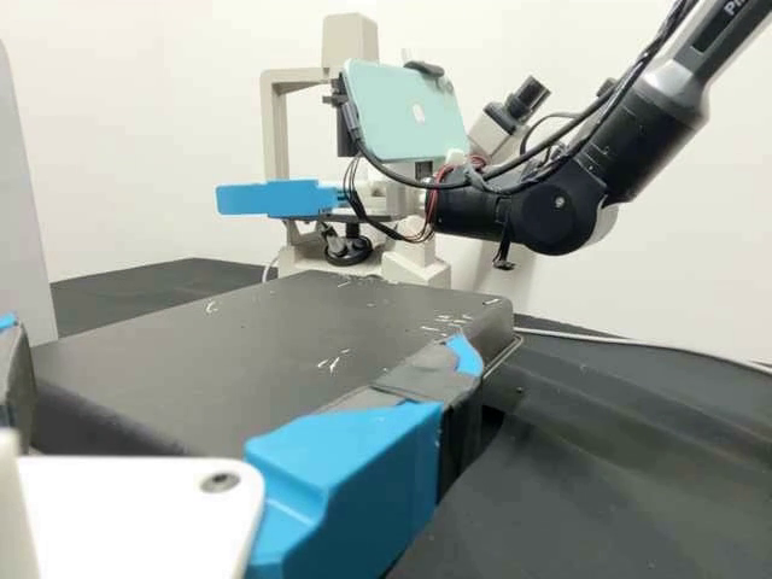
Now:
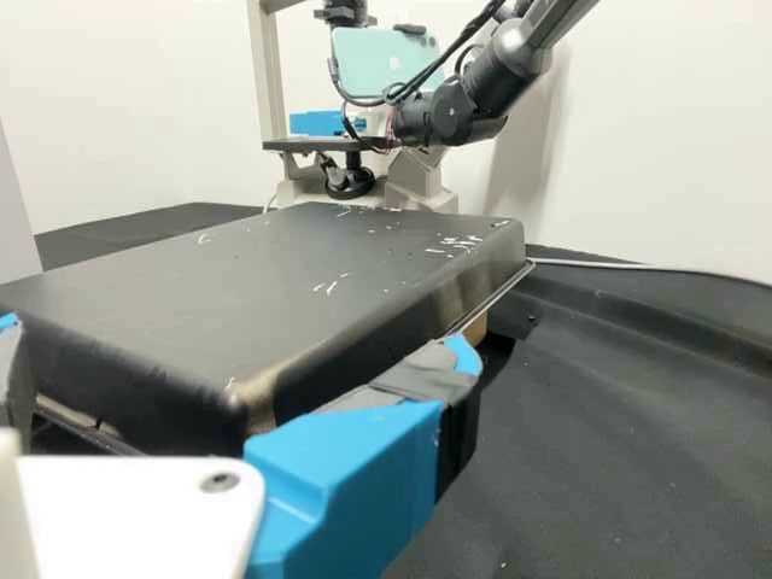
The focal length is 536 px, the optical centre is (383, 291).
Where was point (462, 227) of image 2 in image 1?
[455, 303]
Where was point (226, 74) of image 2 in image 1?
[234, 141]
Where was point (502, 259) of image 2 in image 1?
[493, 335]
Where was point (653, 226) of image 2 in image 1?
[634, 302]
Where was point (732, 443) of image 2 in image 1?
[706, 524]
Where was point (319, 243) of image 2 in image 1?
[321, 315]
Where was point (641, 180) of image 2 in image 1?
[622, 259]
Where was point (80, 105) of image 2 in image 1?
[91, 164]
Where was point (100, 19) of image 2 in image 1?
[118, 87]
